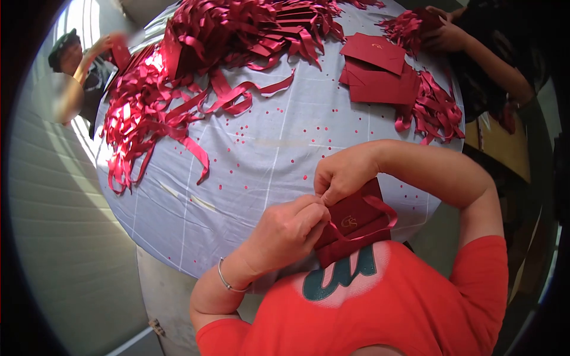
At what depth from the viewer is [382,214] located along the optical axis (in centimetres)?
28.5

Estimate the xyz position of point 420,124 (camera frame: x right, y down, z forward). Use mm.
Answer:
(294, -125, 320)

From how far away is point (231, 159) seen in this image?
1.065ft

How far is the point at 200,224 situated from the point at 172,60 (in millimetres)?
386

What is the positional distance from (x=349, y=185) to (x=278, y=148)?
0.523 feet

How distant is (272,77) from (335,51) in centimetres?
18.0

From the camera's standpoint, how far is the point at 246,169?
1.056ft

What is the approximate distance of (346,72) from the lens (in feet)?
1.076

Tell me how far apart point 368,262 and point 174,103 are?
20.18 inches

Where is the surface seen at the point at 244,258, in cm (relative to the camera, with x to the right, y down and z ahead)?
(-5.7, 10.1, 21.5)

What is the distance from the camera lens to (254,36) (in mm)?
342

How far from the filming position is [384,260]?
0.688 ft

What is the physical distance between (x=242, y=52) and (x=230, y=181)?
0.308 meters

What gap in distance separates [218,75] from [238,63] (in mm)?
58

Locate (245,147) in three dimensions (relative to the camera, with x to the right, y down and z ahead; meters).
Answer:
(-0.080, -0.060, 0.329)

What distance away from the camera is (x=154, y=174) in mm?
326

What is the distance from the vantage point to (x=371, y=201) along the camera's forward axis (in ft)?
0.866

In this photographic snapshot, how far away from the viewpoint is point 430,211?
30.7 cm
